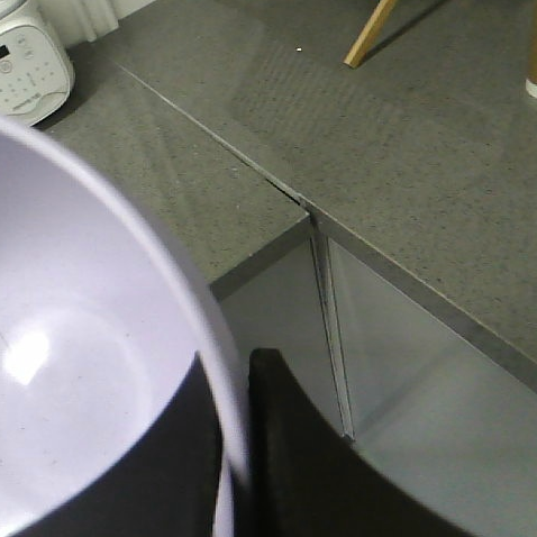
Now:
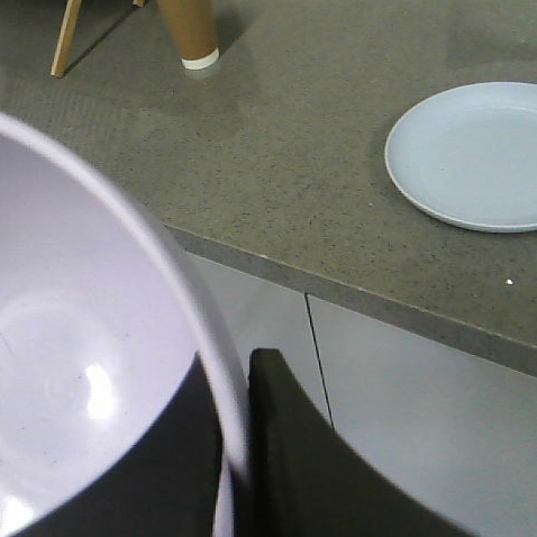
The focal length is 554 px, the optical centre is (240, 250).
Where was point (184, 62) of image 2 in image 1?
[533, 88]
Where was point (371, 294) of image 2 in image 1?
out of view
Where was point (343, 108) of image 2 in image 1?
out of view
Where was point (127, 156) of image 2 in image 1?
[436, 205]
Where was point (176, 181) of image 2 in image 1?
[509, 266]
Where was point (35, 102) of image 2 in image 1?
[320, 94]
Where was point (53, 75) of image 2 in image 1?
[346, 64]
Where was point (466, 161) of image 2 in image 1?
out of view
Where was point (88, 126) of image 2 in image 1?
[385, 145]
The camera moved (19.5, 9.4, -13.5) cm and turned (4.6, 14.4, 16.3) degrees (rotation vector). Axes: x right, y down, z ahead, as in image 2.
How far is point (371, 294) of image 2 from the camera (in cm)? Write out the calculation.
In image 1: out of view, so can't triangulate
Estimated depth ≈ 53.1 cm
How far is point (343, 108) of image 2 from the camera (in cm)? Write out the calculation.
In image 1: out of view, so can't triangulate
Estimated depth ≈ 72.1 cm
